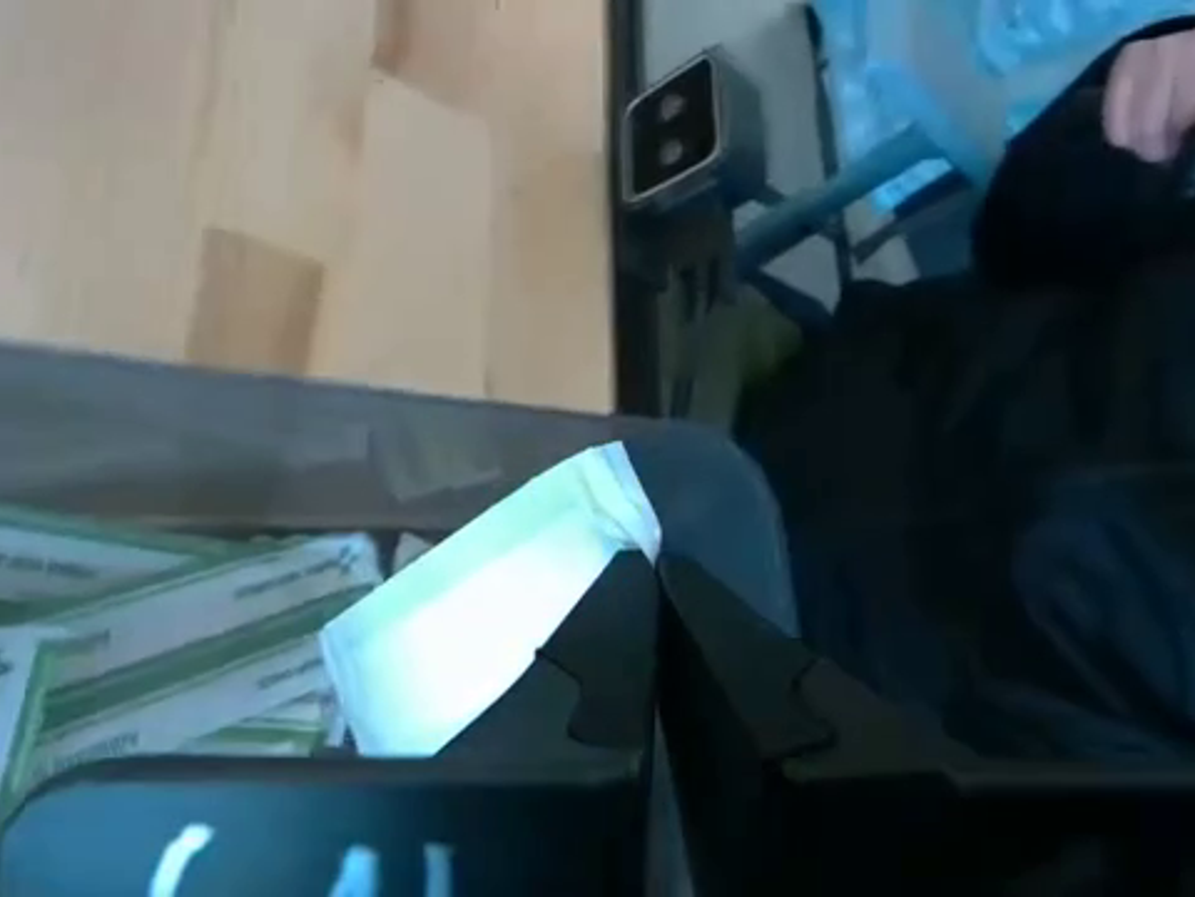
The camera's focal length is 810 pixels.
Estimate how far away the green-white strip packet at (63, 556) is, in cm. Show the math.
True span ≈ 1.7 cm
Opposite edges: (61, 596), (67, 516)
Apparent span = √((67 − 61)² + (596 − 516)²) = 80 px
Depth = focal length × true span ÷ apparent span = 810 × 1.7 ÷ 80 = 17.2 cm
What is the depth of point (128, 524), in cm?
18.1
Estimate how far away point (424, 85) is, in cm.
28.9
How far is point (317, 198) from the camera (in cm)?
25.0
